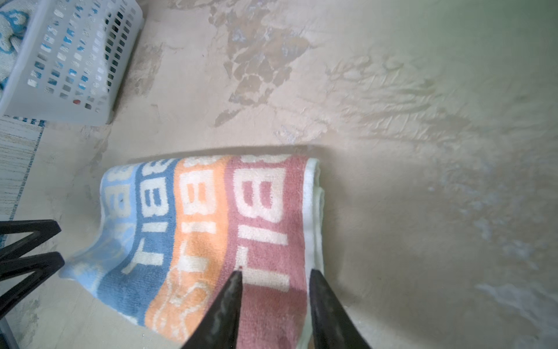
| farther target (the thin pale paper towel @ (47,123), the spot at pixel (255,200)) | No thin pale paper towel in view. |
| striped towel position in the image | (211,226) |
